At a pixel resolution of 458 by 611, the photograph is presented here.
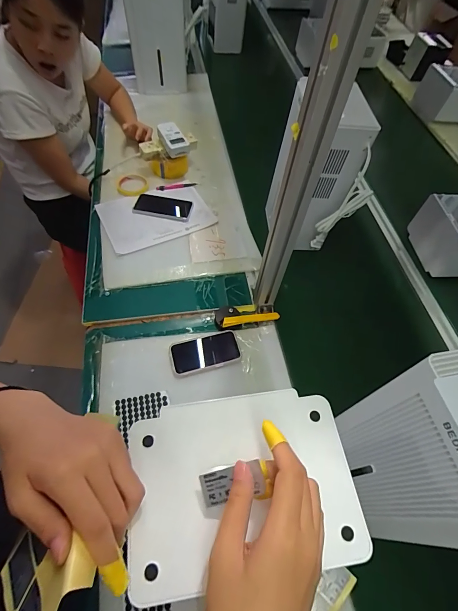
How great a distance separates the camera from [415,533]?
438 millimetres

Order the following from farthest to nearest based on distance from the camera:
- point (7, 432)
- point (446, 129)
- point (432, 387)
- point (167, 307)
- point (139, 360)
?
point (446, 129) → point (167, 307) → point (139, 360) → point (432, 387) → point (7, 432)

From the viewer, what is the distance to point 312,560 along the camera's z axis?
0.20 m

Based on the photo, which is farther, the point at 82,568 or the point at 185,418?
the point at 185,418

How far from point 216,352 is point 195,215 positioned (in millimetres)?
426

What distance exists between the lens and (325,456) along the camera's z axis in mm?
292

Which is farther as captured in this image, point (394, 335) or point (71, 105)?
point (71, 105)

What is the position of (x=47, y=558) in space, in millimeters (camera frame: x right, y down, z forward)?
(-124, 173, 223)

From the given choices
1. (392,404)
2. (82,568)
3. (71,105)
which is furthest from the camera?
(71,105)

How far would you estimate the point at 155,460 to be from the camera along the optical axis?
0.948 ft

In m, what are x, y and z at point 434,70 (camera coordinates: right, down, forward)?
(0.864, -0.991, 1.376)

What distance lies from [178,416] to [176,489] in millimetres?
60

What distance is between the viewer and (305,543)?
7.94 inches

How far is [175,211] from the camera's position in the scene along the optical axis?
3.109ft

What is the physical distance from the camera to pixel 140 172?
3.348ft

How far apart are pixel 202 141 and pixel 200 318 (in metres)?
0.70

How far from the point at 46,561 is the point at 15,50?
43.39 inches

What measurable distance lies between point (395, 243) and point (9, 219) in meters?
1.66

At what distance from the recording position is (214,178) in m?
1.06

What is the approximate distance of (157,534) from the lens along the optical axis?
0.26 meters

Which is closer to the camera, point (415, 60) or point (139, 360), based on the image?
point (139, 360)

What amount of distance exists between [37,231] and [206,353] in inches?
53.27

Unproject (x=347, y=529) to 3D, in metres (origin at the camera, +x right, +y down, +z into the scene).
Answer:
(0.097, 0.184, 0.268)
